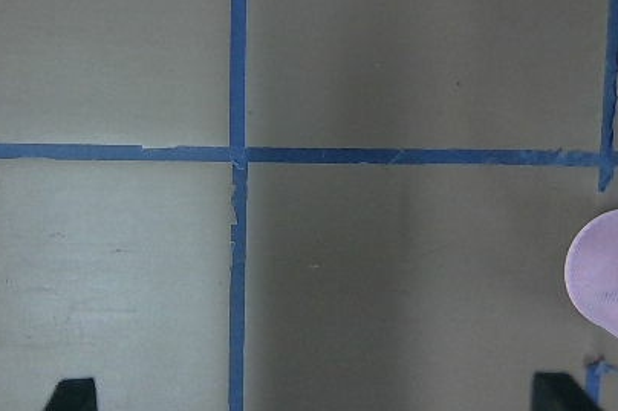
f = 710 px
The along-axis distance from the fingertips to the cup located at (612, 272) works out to 250 mm.
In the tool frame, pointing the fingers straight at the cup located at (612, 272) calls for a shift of 194 mm to the right and 51 mm down.
